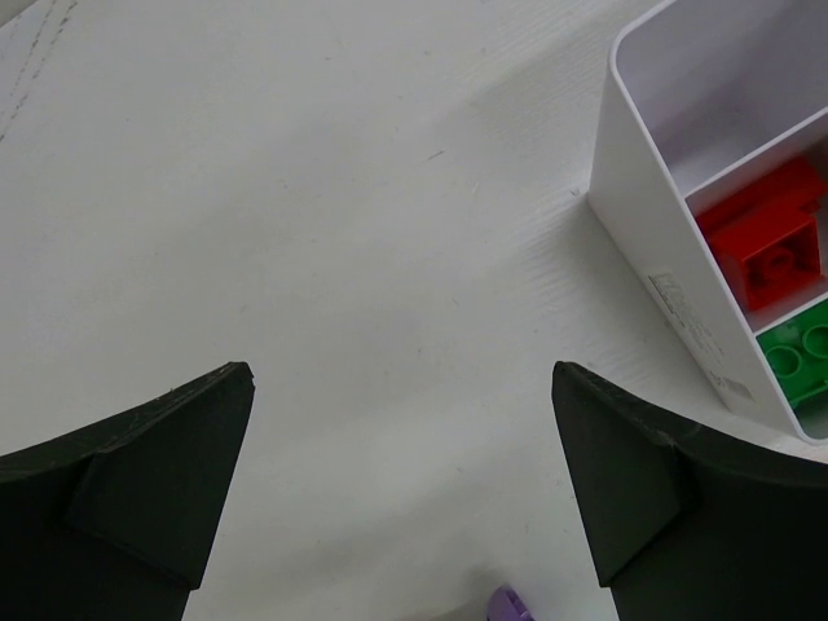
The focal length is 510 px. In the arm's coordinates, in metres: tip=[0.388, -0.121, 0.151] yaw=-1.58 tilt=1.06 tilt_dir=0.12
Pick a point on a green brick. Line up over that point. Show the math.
Green brick: at (795, 348)
Where the gripper would land: (466, 382)
Error right in the image: about 0.140 m
Error up in the image: about 0.010 m
Image right, in the arm's axes = (cos(yaw), sin(yaw)) = (cos(-1.58), sin(-1.58)) = (-0.009, -1.000)
Image up, in the arm's axes = (-sin(yaw), cos(yaw)) = (1.000, -0.009)
Move = error right * image right + error up * image up = 0.140 * (-0.009, -1.000) + 0.010 * (1.000, -0.009) = (0.009, -0.140) m
Goal = tip + move = (0.388, -0.121) + (0.009, -0.140) = (0.397, -0.261) m
Distance to move = sqrt(0.009^2 + (-0.140)^2) = 0.140 m
Lined up to begin with (within 0.02 m)? 0.140 >= 0.02, so no
